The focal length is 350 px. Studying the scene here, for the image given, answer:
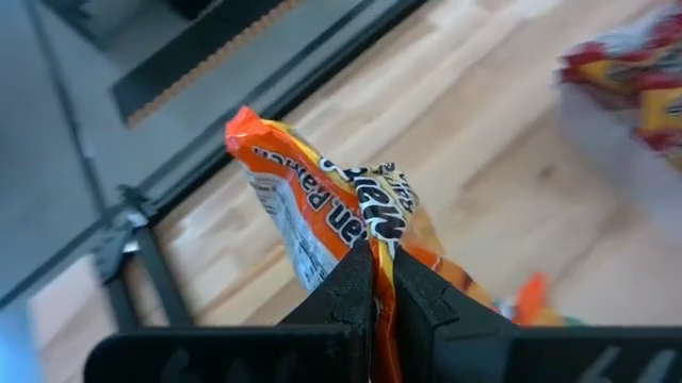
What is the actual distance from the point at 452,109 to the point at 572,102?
121 millimetres

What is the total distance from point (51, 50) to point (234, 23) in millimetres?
1682

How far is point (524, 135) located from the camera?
351mm

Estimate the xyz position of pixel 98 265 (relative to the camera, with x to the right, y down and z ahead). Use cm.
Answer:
(-29.7, 8.6, 41.3)

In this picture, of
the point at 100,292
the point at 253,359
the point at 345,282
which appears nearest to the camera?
the point at 253,359

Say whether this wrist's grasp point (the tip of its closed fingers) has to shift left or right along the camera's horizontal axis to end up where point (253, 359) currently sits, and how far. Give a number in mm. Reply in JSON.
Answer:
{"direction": "left", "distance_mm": 20}

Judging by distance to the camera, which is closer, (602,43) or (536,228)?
(602,43)

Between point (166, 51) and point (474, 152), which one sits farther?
point (166, 51)

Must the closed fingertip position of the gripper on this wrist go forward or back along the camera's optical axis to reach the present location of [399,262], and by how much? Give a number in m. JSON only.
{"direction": "back", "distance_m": 0.022}

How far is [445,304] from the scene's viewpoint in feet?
0.214

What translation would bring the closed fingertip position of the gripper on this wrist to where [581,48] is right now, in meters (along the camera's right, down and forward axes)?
(0.161, -0.125, 0.137)

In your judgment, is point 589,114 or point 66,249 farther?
point 66,249

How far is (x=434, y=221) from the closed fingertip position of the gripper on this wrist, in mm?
244

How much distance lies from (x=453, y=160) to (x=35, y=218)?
90.60 inches

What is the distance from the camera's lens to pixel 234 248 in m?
0.396

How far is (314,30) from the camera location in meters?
1.812

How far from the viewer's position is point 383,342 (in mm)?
81

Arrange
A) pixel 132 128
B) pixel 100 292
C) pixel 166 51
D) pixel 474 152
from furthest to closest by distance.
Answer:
pixel 166 51 → pixel 132 128 → pixel 100 292 → pixel 474 152

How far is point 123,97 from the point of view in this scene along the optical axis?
2.071 metres

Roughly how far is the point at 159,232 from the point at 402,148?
32.3 centimetres

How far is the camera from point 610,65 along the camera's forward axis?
24.6cm

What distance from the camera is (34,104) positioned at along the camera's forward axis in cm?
234.3

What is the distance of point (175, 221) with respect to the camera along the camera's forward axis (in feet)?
1.441

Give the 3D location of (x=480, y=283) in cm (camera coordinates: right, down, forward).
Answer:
(12.0, 7.9, 30.4)

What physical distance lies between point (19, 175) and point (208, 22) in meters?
1.456

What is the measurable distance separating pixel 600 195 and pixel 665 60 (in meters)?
0.117

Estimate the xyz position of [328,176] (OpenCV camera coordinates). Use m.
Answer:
(-0.005, -0.006, 0.117)
